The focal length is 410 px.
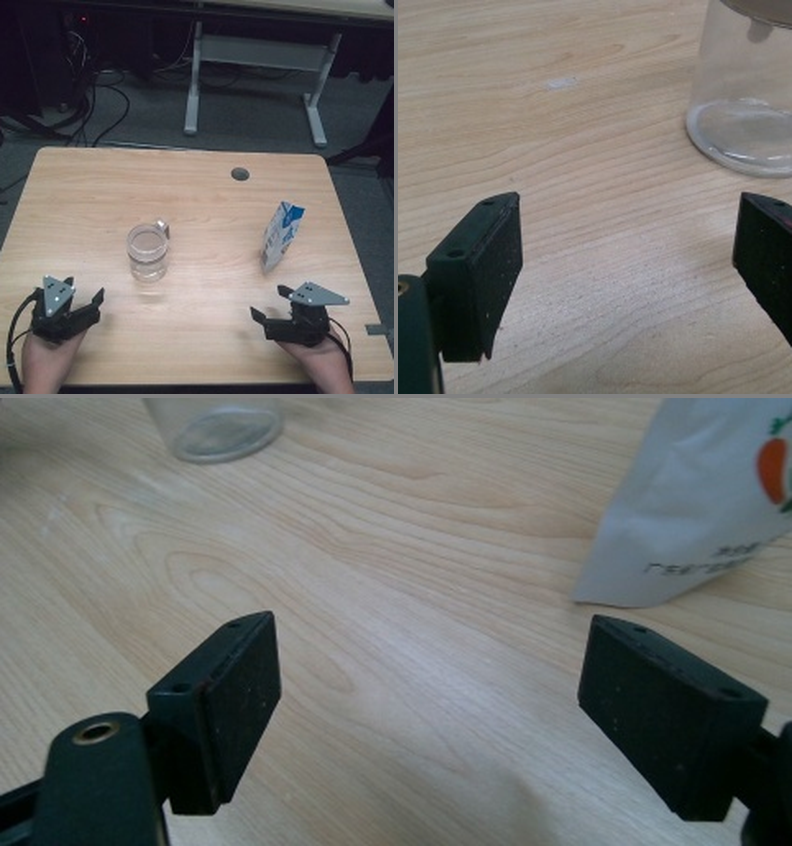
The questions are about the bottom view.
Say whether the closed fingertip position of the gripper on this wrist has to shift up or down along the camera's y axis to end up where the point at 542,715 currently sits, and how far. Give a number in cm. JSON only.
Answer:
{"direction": "down", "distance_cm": 2.5}

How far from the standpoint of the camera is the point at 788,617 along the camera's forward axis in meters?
0.151

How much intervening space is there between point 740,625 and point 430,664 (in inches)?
4.59

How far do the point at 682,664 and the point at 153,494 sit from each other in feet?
0.870

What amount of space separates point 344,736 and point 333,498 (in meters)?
0.136

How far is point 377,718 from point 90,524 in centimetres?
20.2

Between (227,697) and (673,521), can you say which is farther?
(673,521)

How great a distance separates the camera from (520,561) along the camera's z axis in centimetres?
17.9

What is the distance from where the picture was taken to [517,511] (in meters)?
0.200

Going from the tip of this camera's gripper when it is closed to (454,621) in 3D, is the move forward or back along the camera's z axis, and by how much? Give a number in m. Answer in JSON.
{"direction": "forward", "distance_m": 0.049}

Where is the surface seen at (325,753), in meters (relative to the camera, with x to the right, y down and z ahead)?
(-0.022, 0.043, 0.131)

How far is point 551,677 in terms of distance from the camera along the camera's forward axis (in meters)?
0.142

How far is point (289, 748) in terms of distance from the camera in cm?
13.3

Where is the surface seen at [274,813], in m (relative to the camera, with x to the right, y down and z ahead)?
(-0.036, 0.057, 0.121)

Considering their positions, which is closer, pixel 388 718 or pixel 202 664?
pixel 202 664

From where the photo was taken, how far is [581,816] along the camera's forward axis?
114 millimetres

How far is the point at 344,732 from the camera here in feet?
0.443

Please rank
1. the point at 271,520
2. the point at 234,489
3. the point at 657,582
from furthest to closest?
the point at 234,489, the point at 271,520, the point at 657,582

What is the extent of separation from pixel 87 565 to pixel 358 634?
14.8 centimetres

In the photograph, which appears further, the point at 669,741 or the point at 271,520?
the point at 271,520

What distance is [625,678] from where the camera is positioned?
0.082 meters

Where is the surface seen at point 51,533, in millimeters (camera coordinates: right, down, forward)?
(-187, -48, 219)

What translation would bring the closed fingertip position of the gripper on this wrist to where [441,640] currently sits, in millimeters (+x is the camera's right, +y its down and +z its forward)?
(9, 1, 43)

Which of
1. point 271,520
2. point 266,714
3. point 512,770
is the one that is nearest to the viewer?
point 266,714

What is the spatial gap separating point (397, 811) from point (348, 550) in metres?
0.118

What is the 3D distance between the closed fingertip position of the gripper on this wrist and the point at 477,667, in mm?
42

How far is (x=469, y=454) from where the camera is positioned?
0.235 metres
